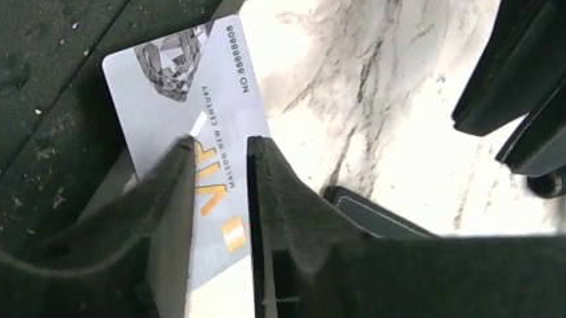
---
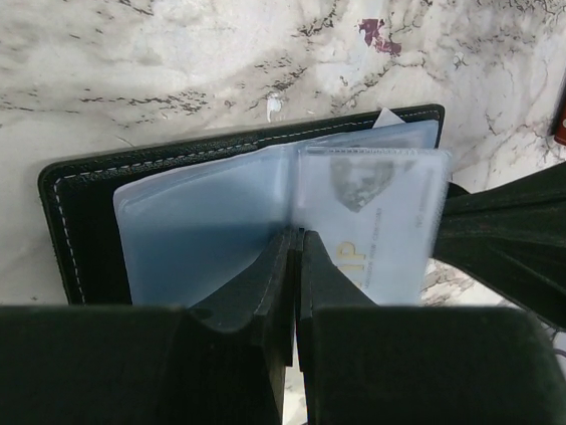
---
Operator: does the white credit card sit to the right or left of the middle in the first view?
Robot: left
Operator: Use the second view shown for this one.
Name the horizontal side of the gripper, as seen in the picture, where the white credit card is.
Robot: right
